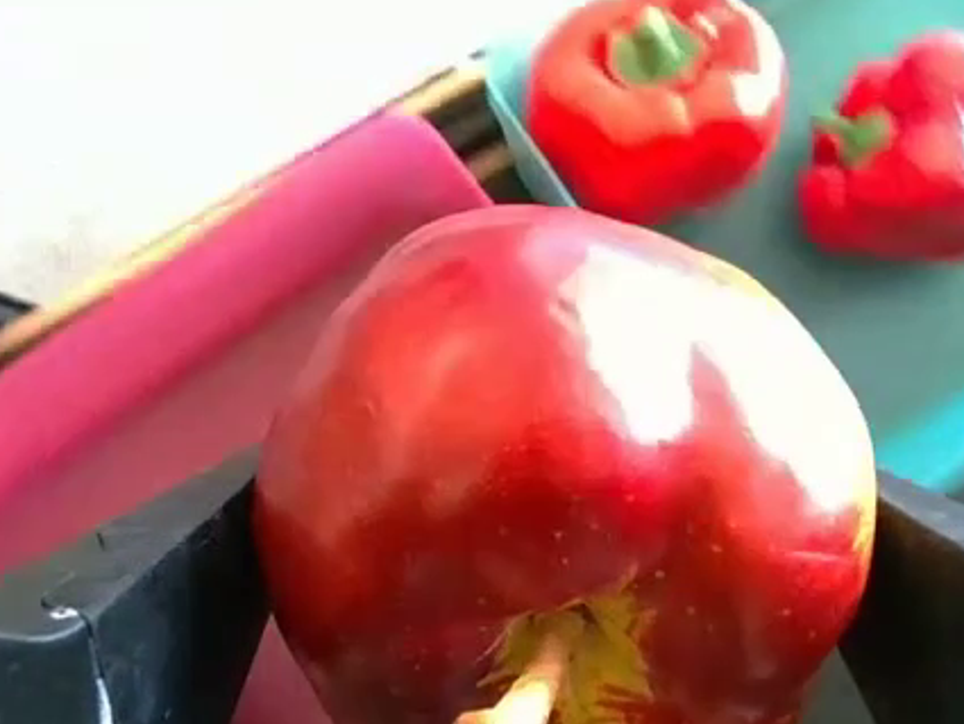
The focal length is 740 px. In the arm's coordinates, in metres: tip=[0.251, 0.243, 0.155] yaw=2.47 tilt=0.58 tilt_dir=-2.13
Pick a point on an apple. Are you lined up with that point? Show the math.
Apple: pixel (561, 480)
Spot straight below the gripper: (551, 478)
Offset right in the image ≈ 0.000 m
Offset up in the image ≈ -0.003 m
Image right, in the arm's axes = (cos(yaw), sin(yaw)) = (cos(2.47), sin(2.47)) = (-0.783, 0.622)
Image up, in the arm's axes = (-sin(yaw), cos(yaw)) = (-0.622, -0.783)
Move = offset right · image right + offset up · image up = 0.000 · (-0.783, 0.622) + (-0.003) · (-0.622, -0.783) = (0.002, 0.002) m
Target = tip + move = (0.251, 0.243) + (0.002, 0.002) = (0.253, 0.245) m
Length of the move = √(0.002² + 0.002²) = 0.003 m
Lined up (within 0.02 m)? 0.003 < 0.02, so yes
